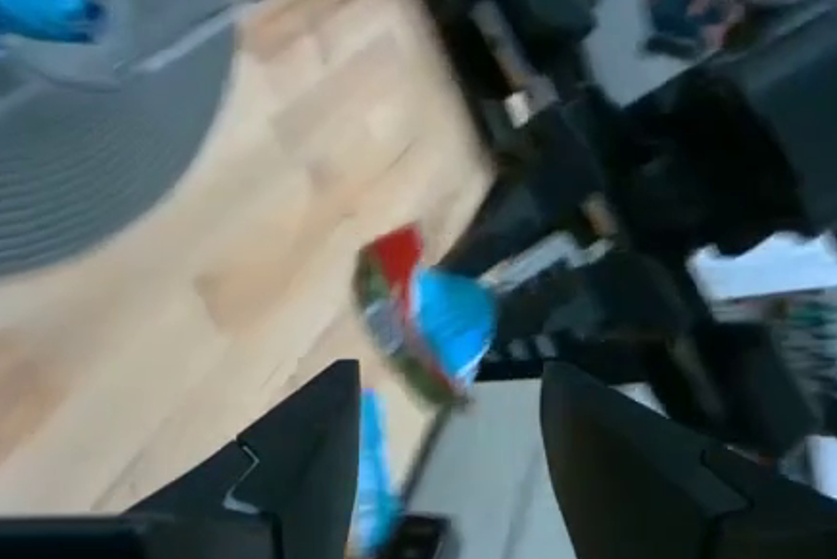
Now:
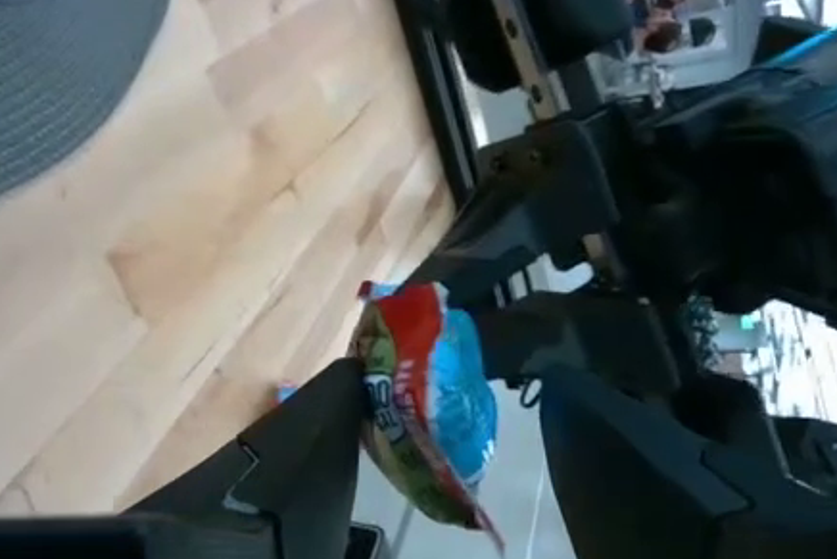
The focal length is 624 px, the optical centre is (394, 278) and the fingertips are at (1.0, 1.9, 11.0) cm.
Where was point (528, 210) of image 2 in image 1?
[528, 187]
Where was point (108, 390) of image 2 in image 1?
[200, 394]
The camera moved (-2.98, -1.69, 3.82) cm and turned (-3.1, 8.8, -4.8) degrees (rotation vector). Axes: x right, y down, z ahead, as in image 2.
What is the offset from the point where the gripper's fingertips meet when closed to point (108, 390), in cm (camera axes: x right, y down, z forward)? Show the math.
In image 1: (200, 394)
Lens distortion: small
Without the rotation = (200, 394) rotated by (3.1, -8.8, 4.8) degrees = (83, 344)
Disparity in y = 344 - 390 = -46 px
Pixels from centre = 344 - 278 = 66 px
Depth = (focal length * move down - pixels from centre * move ahead) / disparity = (624 * (-1.69) - 66 * 3.82) / (-46) = (-1054.56 - 252.12) / (-46) = -1306.68 / (-46) = 28.4 cm
Right of the camera = (x - centre x) * depth / focal length = (108 - 394) * 28.4 / 624 = -13.0 cm
Down from the camera = (y - centre y) * depth / focal length = (390 - 278) * 28.4 / 624 = 5.1 cm
From the fingertips = (right, down, depth) - fingertips = (-13.0, 5.1, 28.4) - (1.0, 1.9, 11.0) = (-14.0, 3.2, 17.4) cm
Between the fingers? no
